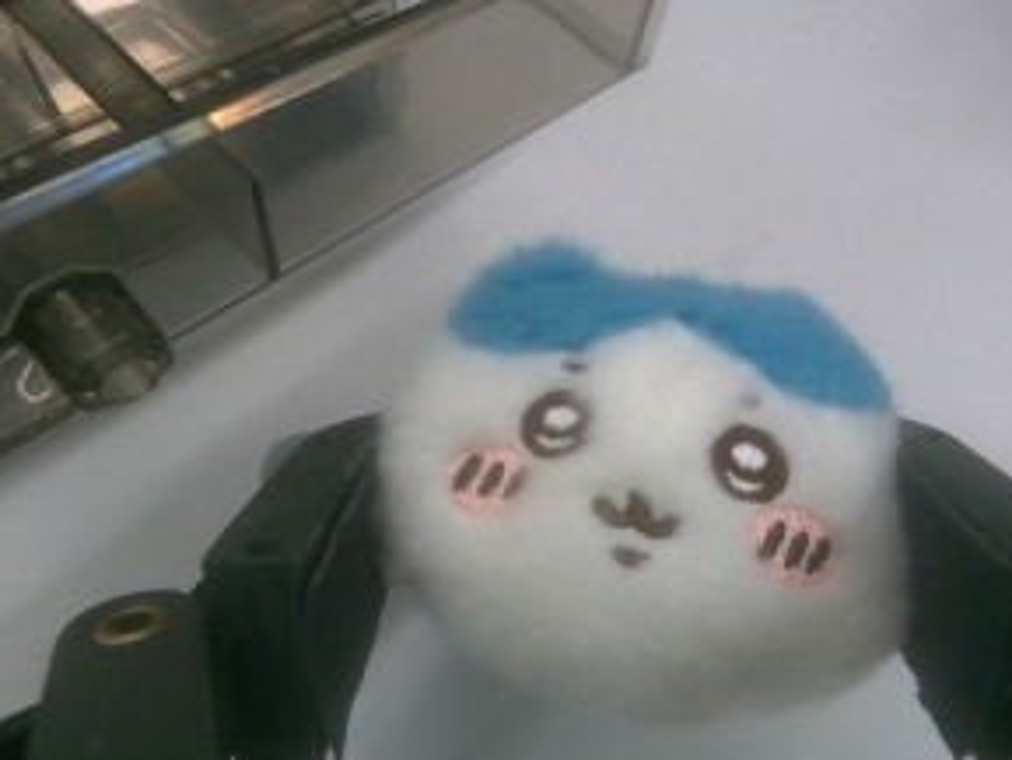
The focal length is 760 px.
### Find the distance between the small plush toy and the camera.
The camera is 0.075 meters from the small plush toy.

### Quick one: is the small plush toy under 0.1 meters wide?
yes

